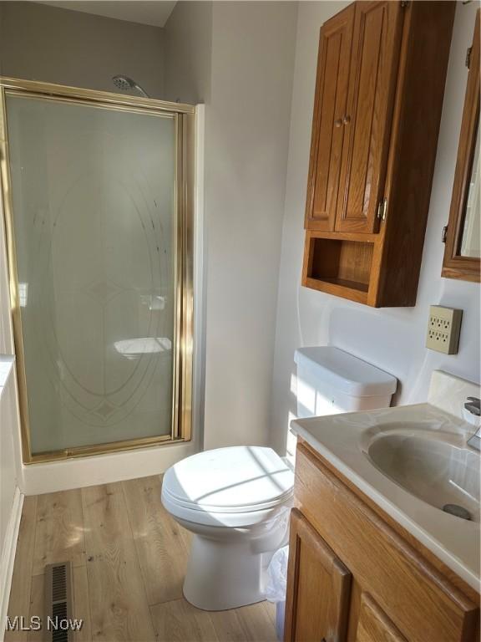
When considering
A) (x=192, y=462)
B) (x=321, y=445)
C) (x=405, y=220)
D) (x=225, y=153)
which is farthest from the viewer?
(x=225, y=153)

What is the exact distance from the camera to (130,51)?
2.67m

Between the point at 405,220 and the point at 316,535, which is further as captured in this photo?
the point at 405,220

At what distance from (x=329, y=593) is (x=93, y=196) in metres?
1.80

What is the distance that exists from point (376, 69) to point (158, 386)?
68.0 inches

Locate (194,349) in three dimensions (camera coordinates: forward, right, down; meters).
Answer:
(2.34, -0.23, 0.14)

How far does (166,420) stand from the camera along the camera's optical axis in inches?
96.4

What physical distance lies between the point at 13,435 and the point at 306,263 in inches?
58.3

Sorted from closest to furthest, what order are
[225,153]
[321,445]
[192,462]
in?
[321,445] → [192,462] → [225,153]

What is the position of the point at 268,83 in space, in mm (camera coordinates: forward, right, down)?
(2035, 125, -1059)

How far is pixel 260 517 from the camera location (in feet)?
4.78

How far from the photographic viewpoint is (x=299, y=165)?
6.75 feet

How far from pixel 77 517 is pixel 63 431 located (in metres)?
0.42

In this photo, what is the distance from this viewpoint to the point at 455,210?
3.95ft

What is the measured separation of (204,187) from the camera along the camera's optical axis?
212 centimetres

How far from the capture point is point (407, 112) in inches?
50.0

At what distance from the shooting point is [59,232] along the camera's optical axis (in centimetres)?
205

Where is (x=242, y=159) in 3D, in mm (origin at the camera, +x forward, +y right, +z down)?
(2090, 10, -740)

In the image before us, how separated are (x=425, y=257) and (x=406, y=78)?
19.8 inches

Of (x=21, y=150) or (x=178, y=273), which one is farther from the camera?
(x=178, y=273)

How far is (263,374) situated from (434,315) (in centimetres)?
120

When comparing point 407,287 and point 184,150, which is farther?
point 184,150

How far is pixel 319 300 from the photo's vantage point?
75.7 inches
